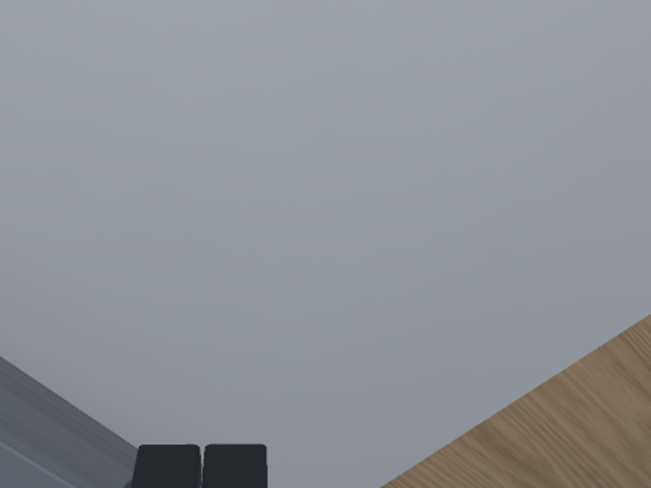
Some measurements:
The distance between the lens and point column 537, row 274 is 198 mm.
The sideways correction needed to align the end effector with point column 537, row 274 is 91 mm to the right.
